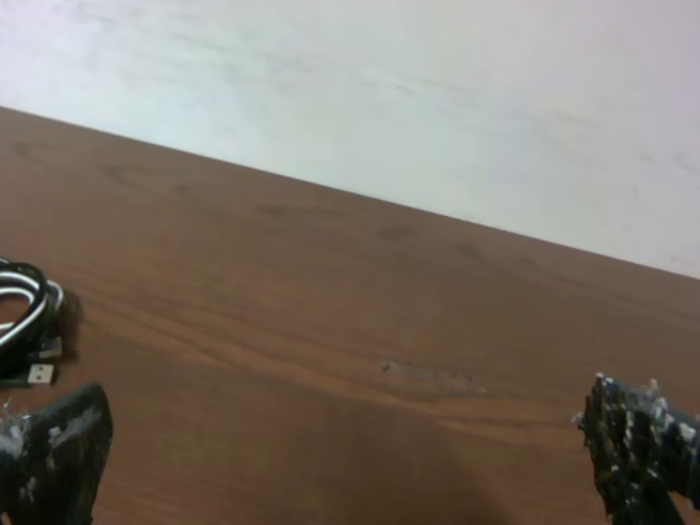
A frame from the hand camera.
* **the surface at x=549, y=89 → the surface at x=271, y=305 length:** 38.2 centimeters
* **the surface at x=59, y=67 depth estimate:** 58.6 centimeters
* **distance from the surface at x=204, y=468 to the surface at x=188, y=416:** 3.7 centimeters
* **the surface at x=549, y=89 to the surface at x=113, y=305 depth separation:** 16.9 centimeters
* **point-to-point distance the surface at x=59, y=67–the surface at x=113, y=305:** 41.4 centimeters
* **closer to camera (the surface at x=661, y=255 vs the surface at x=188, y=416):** the surface at x=188, y=416
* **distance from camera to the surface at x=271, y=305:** 38.6 centimeters
